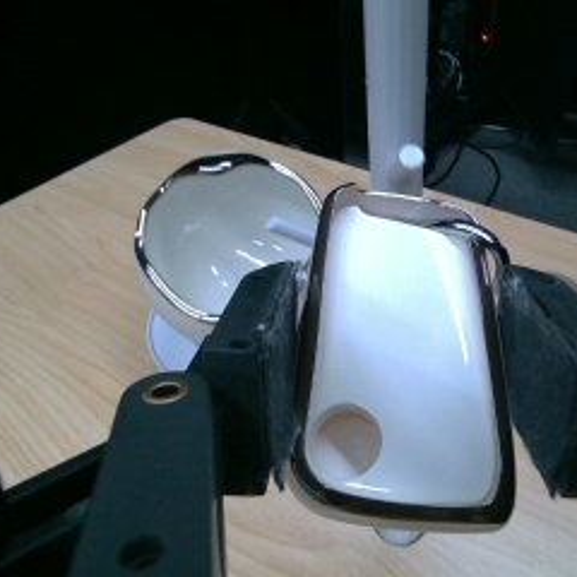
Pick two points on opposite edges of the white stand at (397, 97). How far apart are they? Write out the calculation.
Actual size ~ 1.9 cm
Endpoints: (366, 97), (424, 97)
Size in the image = 424 - 366 = 58 px
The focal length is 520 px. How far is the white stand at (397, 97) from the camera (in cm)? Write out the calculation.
Depth = focal length * actual size / size in the image = 520 * 1.9 / 58 = 17.0 cm
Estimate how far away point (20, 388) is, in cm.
37.7
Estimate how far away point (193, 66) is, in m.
1.348
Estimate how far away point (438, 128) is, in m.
1.738
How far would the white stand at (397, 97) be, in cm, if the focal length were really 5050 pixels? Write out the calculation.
Depth = focal length * actual size / size in the image = 5050 * 1.9 / 58 = 165.4 cm
